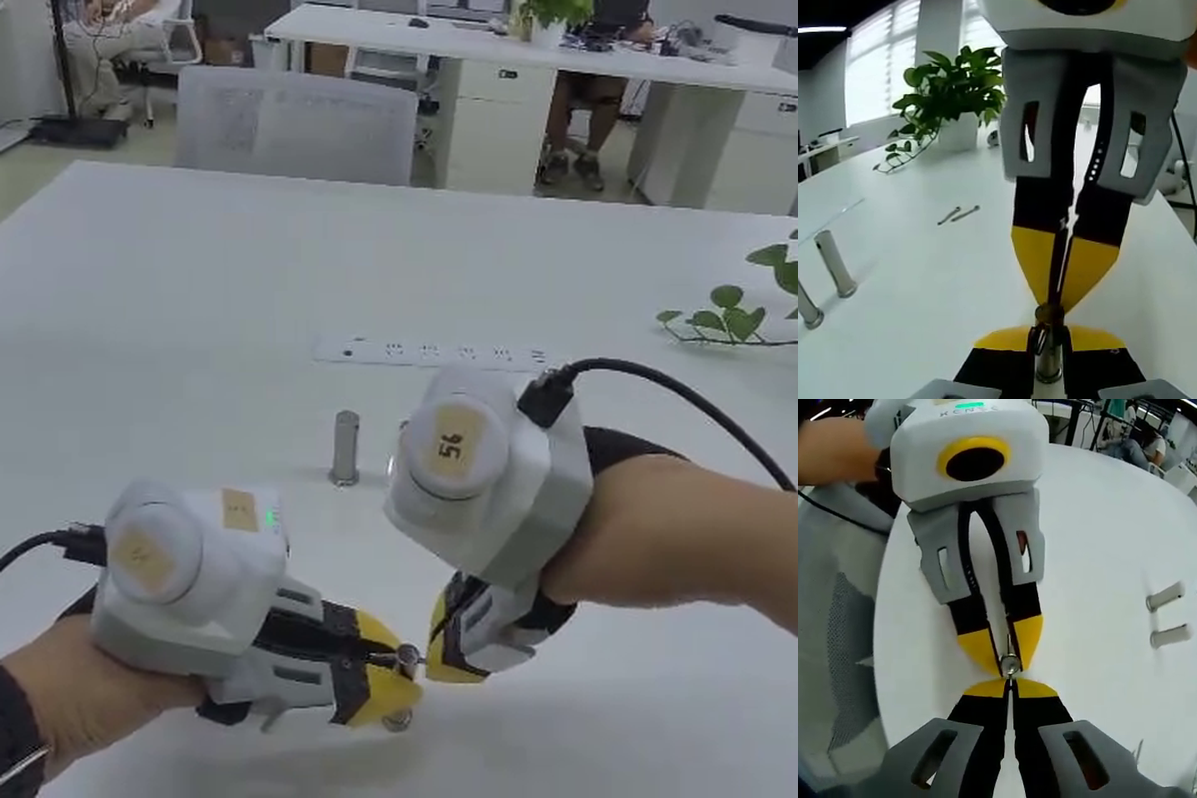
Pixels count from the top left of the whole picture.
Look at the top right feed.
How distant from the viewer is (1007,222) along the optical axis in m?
0.307

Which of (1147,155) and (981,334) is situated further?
(981,334)

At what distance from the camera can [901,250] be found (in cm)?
26.5

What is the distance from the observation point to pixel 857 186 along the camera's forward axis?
0.536 meters

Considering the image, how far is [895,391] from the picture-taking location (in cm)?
10.9

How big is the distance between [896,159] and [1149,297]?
768 mm

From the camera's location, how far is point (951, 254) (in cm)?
25.1

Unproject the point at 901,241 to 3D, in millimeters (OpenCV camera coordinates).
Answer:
(-124, 49, 286)

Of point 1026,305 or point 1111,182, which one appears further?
point 1026,305

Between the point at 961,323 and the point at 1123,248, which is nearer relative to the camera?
the point at 961,323

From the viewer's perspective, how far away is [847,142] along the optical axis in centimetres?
256.1

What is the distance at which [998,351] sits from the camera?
7.7 cm

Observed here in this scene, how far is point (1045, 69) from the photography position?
0.092 m

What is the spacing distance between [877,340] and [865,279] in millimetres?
86

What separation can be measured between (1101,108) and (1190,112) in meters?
2.370

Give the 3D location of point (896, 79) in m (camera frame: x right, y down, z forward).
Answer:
(-1.422, -1.605, 2.756)

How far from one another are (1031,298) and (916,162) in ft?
1.987
